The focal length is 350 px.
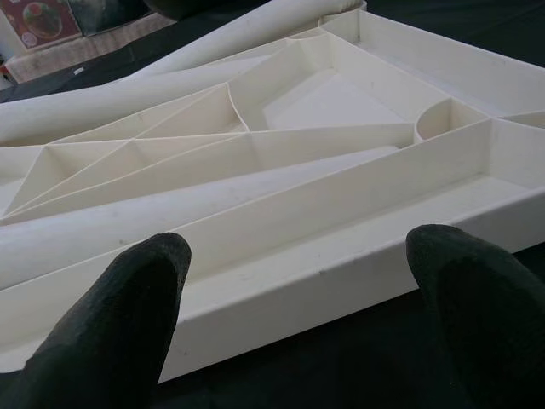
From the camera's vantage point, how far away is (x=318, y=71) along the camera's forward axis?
35.6cm

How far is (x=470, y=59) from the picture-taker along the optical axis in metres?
0.256

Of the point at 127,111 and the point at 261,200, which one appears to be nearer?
the point at 261,200

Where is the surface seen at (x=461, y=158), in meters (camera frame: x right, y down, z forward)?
(0.100, -0.025, 0.187)

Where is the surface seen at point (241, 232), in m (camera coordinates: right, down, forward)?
(-0.018, 0.015, 0.184)

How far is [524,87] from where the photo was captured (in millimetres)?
215

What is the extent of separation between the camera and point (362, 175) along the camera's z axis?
0.183 meters

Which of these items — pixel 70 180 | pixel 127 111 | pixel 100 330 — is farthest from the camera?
pixel 127 111

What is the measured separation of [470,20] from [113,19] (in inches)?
33.69

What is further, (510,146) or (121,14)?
(121,14)

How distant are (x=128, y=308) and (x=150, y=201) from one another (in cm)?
13.3

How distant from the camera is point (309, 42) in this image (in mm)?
346

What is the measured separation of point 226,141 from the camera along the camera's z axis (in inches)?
9.11

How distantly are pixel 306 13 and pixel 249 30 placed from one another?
0.064 meters

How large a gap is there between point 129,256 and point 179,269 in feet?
0.055

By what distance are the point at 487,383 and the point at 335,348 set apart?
90mm

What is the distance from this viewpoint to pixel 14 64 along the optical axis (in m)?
0.882

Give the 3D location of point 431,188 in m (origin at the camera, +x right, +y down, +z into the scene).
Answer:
(0.086, -0.008, 0.192)

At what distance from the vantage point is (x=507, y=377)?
2.49 inches

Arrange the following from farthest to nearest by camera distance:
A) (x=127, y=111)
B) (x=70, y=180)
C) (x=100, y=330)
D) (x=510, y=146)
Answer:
(x=127, y=111), (x=70, y=180), (x=510, y=146), (x=100, y=330)

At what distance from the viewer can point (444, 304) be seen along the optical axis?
8.0 cm

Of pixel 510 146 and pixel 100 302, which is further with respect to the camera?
pixel 510 146

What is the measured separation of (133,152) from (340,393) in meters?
0.212
